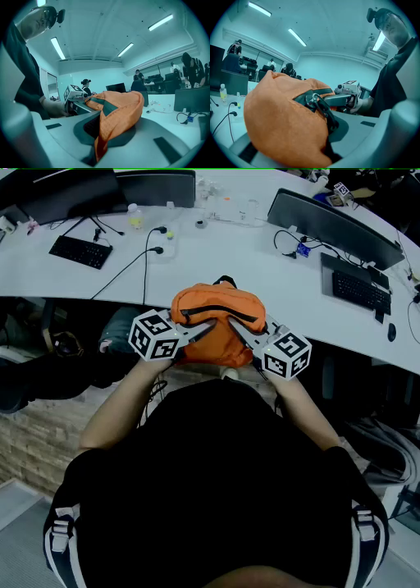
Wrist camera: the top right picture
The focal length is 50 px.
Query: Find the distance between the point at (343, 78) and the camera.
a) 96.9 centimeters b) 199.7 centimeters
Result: b) 199.7 centimeters
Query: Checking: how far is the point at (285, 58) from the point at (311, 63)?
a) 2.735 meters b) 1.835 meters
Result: b) 1.835 meters
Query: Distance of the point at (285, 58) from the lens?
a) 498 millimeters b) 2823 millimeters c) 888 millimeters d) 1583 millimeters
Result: b) 2823 millimeters
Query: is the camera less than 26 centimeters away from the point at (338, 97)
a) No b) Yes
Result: b) Yes
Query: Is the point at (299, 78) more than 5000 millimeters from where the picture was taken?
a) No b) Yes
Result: a) No
